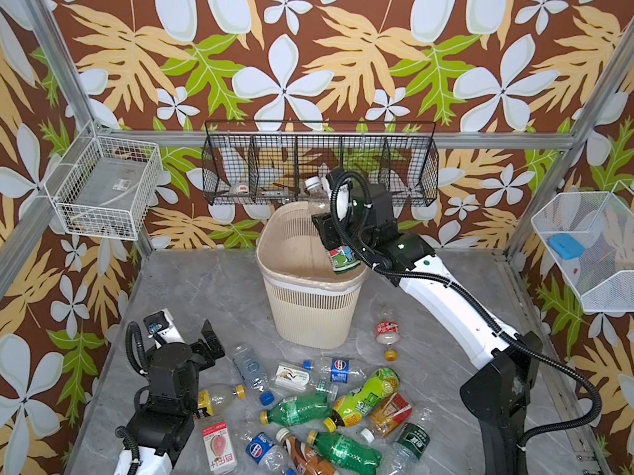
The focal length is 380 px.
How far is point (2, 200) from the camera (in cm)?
66.9
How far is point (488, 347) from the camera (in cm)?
51.7
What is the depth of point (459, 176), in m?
1.048
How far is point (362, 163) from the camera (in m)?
0.980
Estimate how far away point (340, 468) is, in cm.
79.3
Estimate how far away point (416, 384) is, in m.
0.945
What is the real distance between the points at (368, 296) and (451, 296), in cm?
54.9
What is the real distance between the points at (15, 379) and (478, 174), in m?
1.165
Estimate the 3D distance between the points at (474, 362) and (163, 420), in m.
0.464
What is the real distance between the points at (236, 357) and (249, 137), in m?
0.537
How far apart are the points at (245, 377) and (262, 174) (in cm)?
52.7
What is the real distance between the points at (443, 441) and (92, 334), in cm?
88.6
